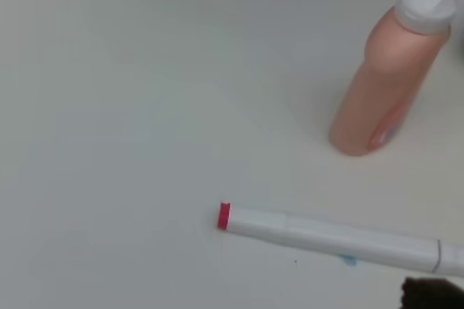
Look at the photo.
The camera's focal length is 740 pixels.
### The white pink-tipped marker near (x=359, y=241) — depth?
41.6 cm.

### Say how far the tool tip is from the bottle near (x=389, y=67).
29.9 cm.

### Where's the white pink-tipped marker near (x=359, y=241) relative to the claw, left or right?
Right.

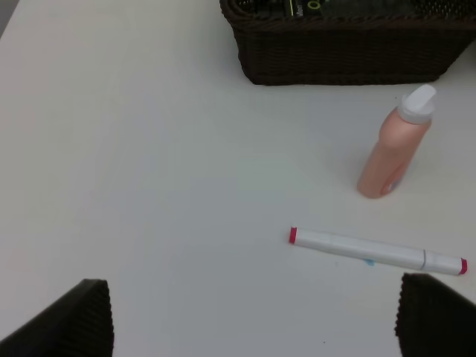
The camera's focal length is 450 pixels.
### The marker near (x=375, y=252) — depth?
40.7 cm.

### Where's the marker near (x=375, y=252) relative to the claw, left or right?
Right.

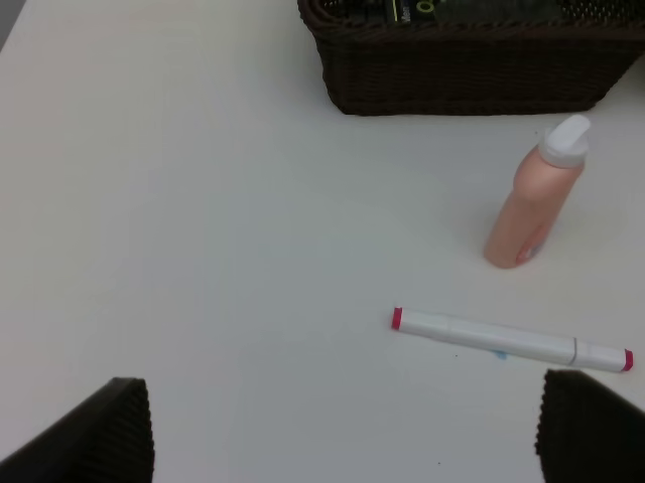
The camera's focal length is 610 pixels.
### The white pink-tipped marker near (x=509, y=339) — depth?
40.8 cm.

### Where's the white pink-tipped marker near (x=509, y=339) relative to the claw, left or right?
Right.

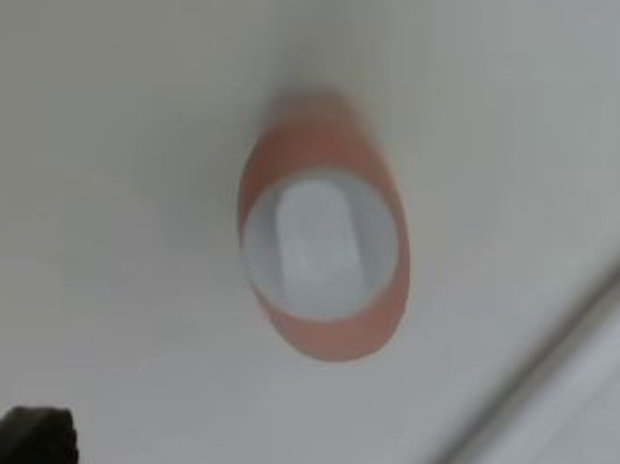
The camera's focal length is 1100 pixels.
### The pink bottle near (x=325, y=227) — depth?
17.3 cm.

### Where's the pink bottle near (x=325, y=227) relative to the claw, left or right?
Left.

